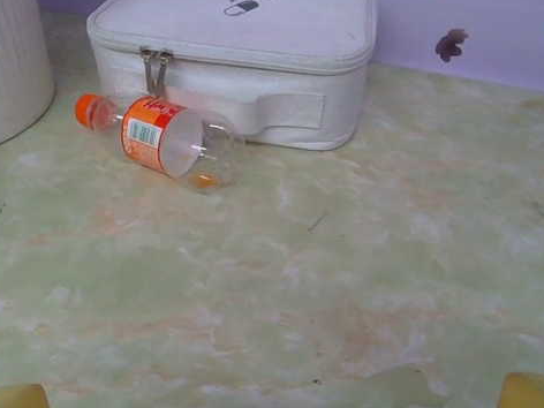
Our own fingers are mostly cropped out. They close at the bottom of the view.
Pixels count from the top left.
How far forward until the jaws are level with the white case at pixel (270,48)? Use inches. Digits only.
12.6
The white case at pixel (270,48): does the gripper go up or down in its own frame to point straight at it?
up
